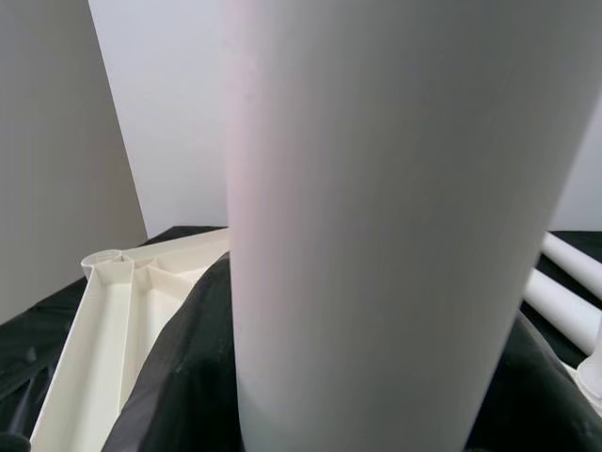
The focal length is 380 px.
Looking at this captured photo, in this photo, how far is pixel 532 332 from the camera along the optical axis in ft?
0.22

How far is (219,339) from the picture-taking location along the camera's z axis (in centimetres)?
6.1

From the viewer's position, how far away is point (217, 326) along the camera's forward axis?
0.207ft

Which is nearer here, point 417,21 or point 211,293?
point 417,21

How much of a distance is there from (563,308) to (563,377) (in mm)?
333

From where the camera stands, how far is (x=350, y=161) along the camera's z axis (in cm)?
4.9

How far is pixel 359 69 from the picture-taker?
0.04 meters

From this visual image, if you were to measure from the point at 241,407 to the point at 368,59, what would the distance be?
55 millimetres

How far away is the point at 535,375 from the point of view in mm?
62

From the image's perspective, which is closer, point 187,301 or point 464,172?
point 464,172

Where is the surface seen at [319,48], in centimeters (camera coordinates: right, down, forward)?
(0.2, -2.1, 4.6)

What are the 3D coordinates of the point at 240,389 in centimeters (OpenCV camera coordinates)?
(-1.0, 2.7, 6.0)

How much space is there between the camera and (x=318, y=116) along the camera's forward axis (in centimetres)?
4.8

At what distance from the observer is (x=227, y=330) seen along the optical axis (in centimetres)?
6.2

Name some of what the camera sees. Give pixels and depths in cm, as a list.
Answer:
- broad white column (395, 235): 5.2 cm

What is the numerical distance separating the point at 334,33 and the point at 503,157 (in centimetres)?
2.7
